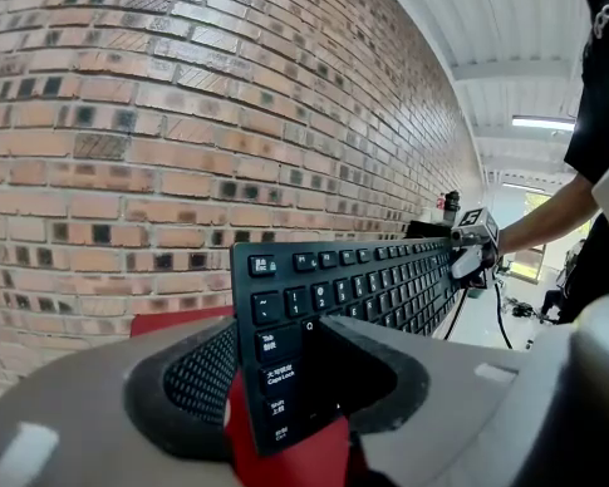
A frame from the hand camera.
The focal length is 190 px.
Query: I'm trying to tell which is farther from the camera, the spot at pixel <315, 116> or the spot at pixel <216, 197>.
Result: When the spot at pixel <315, 116> and the spot at pixel <216, 197> are compared by camera distance, the farther is the spot at pixel <315, 116>.
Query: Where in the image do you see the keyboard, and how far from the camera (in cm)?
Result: <347, 286>, 12.3 centimeters
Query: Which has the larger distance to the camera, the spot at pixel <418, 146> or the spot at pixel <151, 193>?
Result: Between the spot at pixel <418, 146> and the spot at pixel <151, 193>, the one lying at greater depth is the spot at pixel <418, 146>.
